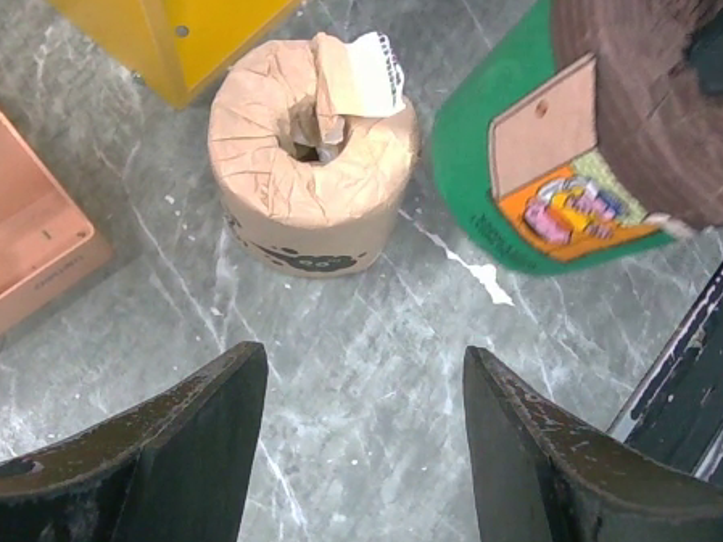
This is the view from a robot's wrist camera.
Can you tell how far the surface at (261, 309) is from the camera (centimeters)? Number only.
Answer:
41.4
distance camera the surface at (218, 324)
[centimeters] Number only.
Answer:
40.9
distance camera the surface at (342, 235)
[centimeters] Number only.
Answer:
33.6
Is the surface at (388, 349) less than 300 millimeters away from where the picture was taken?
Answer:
Nope
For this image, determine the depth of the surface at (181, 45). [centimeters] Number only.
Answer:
44.7
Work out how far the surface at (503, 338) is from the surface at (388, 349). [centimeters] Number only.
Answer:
7.9
